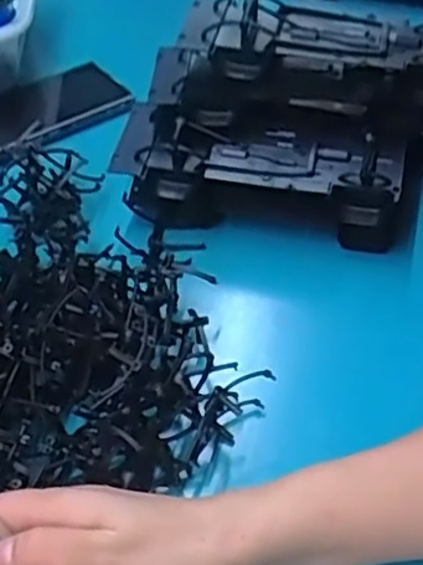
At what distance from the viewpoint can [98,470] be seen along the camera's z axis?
369mm

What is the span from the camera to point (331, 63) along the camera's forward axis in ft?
1.556

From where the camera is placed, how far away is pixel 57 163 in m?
0.541

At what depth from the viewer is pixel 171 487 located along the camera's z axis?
373 millimetres

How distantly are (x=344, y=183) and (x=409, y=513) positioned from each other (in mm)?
235

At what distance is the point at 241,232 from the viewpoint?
0.497 meters

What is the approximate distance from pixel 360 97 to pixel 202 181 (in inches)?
4.54

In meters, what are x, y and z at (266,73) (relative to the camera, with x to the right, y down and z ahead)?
(0.036, -0.130, 0.478)

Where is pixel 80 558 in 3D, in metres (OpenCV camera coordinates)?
(-0.048, 0.100, 0.250)

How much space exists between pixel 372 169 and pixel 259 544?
0.269m

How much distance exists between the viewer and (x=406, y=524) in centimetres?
29.1

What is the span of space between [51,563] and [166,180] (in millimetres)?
295

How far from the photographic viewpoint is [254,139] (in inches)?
19.07

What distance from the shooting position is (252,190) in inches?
18.56

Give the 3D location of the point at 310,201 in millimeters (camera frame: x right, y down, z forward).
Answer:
(65, -51, 467)

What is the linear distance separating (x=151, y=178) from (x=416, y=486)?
28.4 cm

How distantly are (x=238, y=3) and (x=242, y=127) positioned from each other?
0.087 m

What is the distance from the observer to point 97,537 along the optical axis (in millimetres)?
252
